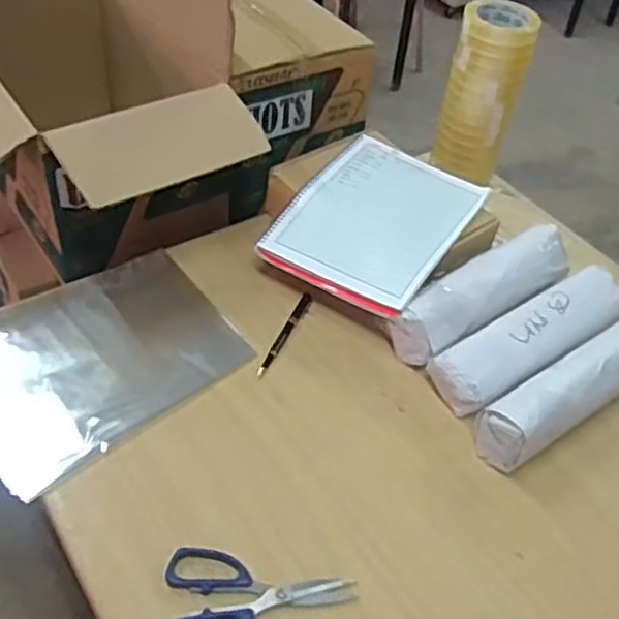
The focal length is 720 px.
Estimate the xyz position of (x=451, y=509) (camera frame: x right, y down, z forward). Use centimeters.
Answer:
(15.8, 22.3, 80.4)

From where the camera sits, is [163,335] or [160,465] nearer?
[160,465]

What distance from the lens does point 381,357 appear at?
3.151ft

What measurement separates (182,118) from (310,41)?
0.290m

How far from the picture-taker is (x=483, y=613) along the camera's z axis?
732 millimetres

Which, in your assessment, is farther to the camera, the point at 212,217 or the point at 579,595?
the point at 212,217

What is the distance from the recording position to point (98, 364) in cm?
90.8

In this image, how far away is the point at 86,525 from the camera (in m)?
0.765

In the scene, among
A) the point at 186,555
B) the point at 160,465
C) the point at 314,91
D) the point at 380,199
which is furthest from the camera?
the point at 314,91

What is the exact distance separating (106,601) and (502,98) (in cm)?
89.9

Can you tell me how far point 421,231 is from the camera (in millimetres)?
1041

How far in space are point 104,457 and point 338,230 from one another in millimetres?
444

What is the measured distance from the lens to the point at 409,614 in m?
0.722

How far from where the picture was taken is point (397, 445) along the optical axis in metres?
0.863

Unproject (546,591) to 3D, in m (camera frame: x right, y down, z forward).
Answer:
(0.247, 0.294, 0.755)

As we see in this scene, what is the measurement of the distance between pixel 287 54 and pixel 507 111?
0.367m

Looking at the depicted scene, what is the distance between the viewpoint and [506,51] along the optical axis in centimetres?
107.1

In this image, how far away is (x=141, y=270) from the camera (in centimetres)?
114.8

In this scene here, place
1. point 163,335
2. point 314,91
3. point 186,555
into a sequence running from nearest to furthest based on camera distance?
1. point 186,555
2. point 163,335
3. point 314,91

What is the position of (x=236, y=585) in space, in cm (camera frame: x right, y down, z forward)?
(-7.3, 27.4, 72.9)

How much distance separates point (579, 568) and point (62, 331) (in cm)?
68.1

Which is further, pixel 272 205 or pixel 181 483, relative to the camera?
pixel 272 205

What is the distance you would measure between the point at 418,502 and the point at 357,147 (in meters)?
0.595
